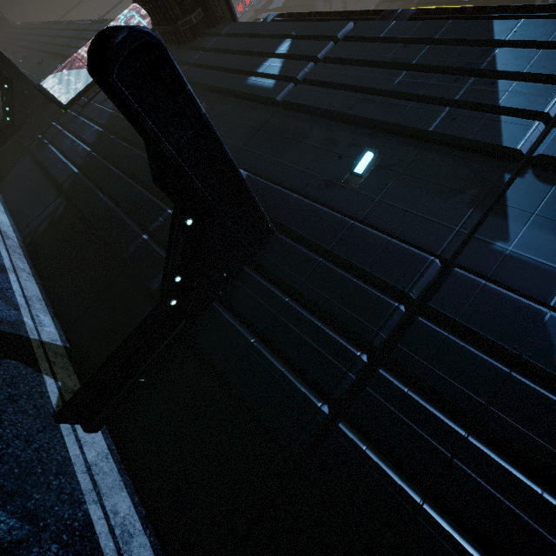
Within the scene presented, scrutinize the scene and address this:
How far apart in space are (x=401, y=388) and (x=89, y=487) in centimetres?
465

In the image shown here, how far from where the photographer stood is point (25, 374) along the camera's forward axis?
16.1 ft

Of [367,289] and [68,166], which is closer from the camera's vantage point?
[367,289]

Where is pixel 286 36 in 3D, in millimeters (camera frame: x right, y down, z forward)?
(280, -8214, 9438)

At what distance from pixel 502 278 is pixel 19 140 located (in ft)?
71.4

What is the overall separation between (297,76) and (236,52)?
397 centimetres

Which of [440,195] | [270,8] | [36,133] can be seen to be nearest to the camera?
[440,195]

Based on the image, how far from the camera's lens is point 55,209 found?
994cm

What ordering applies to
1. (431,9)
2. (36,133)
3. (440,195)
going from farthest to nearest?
(36,133) → (431,9) → (440,195)

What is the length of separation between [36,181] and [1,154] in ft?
20.9

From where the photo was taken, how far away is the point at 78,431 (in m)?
4.71

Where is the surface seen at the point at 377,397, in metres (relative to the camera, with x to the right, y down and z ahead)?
(1.34, 1.61, 3.76)

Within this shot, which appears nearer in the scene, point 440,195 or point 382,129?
point 440,195

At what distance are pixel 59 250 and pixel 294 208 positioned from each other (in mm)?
7685

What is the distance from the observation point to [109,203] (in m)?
8.44

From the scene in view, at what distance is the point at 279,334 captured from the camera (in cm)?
464

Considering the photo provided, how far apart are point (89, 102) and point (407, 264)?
16175 mm

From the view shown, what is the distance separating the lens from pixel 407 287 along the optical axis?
14.0 ft

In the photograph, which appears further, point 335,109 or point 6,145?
point 6,145

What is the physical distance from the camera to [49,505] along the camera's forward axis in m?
3.46

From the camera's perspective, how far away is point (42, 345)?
5.89 metres

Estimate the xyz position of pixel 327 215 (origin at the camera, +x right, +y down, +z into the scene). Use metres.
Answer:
(0.97, -1.21, 5.40)

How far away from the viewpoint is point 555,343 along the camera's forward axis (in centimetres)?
337
